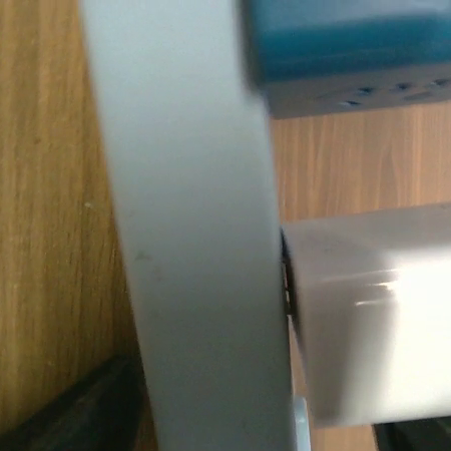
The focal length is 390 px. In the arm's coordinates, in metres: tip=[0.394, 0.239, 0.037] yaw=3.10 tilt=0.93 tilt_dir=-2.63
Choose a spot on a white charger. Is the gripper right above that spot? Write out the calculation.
White charger: at (431, 311)
Where the gripper would land: (187, 356)
Error right in the image ≈ -0.010 m (measured parallel to the ground, though from here the point appears right of the landing spot)
Error up in the image ≈ 0.024 m
Image right, in the arm's axes = (cos(yaw), sin(yaw)) = (cos(3.10), sin(3.10)) = (-0.999, 0.042)
Image up, in the arm's axes = (-sin(yaw), cos(yaw)) = (-0.042, -0.999)
Move = error right × image right + error up × image up = -0.010 × (-0.999, 0.042) + 0.024 × (-0.042, -0.999) = (0.009, -0.024) m
Target = tip + move = (0.394, 0.239) + (0.009, -0.024) = (0.403, 0.215) m
Length of the move = √(0.009² + (-0.024)²) = 0.026 m
Lined up (within 0.02 m)? 0.026 ≥ 0.02, so no
